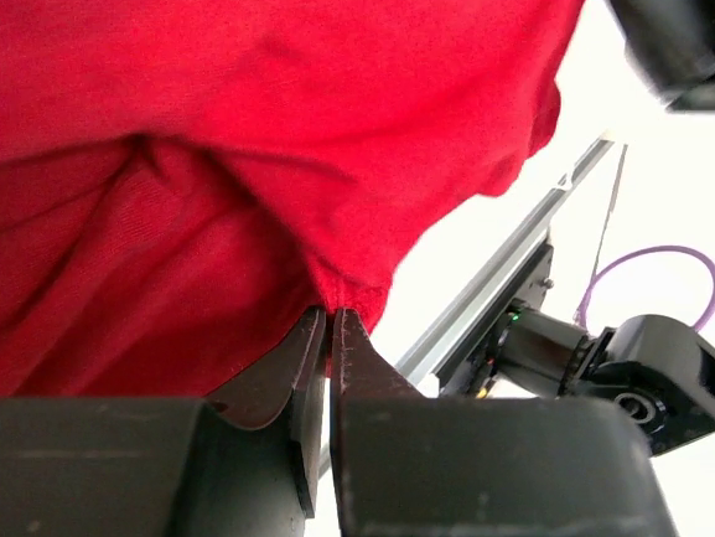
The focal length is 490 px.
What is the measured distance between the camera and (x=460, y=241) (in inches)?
11.36

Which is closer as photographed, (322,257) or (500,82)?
(322,257)

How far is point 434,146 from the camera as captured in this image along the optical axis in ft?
0.564

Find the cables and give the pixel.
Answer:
[652,251]

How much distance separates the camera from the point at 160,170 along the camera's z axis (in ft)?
0.373

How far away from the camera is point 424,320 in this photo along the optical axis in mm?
286

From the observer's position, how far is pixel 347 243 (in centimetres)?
14.8

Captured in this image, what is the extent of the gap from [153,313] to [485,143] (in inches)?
5.36

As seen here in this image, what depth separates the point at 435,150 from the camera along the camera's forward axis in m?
0.172

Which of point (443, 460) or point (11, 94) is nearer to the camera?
point (443, 460)

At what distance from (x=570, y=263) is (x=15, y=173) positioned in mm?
539

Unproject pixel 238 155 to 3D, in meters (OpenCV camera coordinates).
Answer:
(-0.031, -0.029, 0.126)

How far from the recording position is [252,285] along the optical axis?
14.6cm

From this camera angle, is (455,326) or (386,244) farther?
(455,326)

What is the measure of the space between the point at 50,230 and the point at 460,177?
0.458 feet

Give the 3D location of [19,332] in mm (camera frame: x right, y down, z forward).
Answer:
(-70, 13, 99)

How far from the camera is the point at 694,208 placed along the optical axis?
53.4 cm
